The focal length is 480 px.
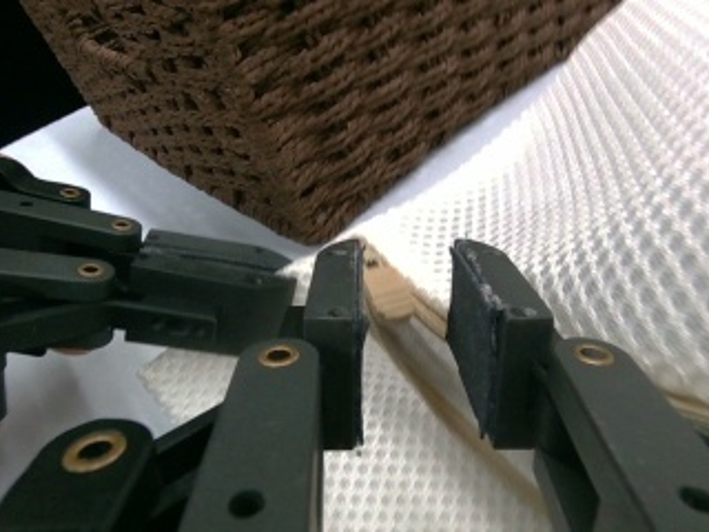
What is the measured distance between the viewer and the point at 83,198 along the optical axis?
13.8 centimetres

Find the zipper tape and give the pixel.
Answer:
[466,426]

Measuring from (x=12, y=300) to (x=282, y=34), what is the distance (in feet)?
0.37

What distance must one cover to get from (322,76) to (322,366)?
137 mm

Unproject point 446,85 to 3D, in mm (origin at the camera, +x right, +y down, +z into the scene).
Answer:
(42, -83, 218)

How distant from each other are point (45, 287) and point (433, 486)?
94 mm

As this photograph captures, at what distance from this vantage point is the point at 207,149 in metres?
0.23

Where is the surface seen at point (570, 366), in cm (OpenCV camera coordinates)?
(2.9, 1.4, 6.4)

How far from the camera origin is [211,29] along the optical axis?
0.15 meters

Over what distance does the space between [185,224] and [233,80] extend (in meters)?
0.11

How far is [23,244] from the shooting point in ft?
0.42

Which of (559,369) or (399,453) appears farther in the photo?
(399,453)

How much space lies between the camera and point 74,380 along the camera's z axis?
0.665 ft

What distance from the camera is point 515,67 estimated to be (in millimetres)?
243

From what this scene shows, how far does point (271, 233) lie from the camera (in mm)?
230

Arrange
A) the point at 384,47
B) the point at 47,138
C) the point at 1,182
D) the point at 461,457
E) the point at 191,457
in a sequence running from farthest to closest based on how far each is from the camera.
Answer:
1. the point at 47,138
2. the point at 384,47
3. the point at 1,182
4. the point at 461,457
5. the point at 191,457

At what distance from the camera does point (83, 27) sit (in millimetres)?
246
